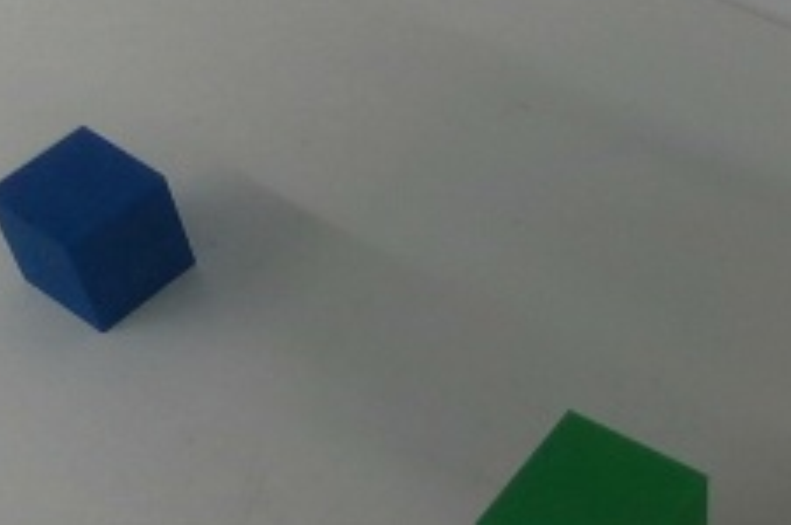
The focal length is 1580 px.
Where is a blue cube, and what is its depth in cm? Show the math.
Pixel: (85, 204)
Opposite edges: (42, 155), (144, 298)
Size in the image = √((144 - 42)² + (298 - 155)²) = 176 px
Actual size ≈ 6.7 cm
Depth = focal length × actual size / size in the image = 1580 × 6.7 / 176 = 60.1 cm
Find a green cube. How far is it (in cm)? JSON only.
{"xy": [596, 519], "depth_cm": 45.7}
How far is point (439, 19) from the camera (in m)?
0.76
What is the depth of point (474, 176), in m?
0.69
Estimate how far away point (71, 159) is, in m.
0.62
